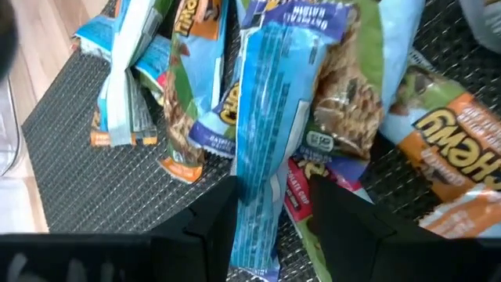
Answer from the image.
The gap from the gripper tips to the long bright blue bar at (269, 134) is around 3.1 centimeters.
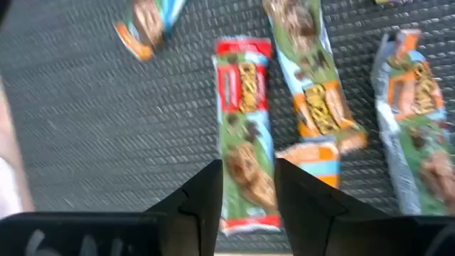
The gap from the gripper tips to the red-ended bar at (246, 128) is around 5.6 centimeters.
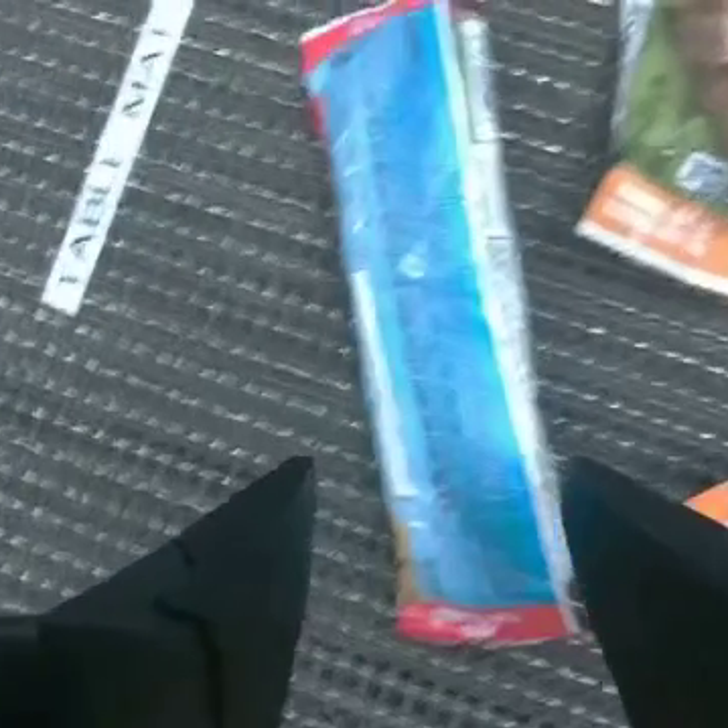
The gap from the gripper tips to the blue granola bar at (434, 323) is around 4.2 centimeters.
